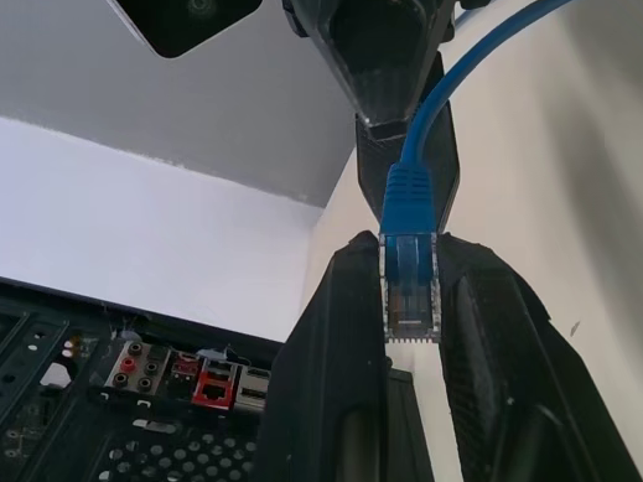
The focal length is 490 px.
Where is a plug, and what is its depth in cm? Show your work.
Pixel: (409, 263)
Edges: (403, 163), (413, 340)
Apparent span = sqrt((413 - 403)^2 + (340 - 163)^2) = 177 px
Real span ≈ 3.6 cm
Distance from the camera = focal length * real span / apparent span = 490 * 3.6 / 177 = 10.0 cm
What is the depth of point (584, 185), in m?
0.207
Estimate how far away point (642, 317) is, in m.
0.158
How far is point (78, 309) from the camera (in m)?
0.271
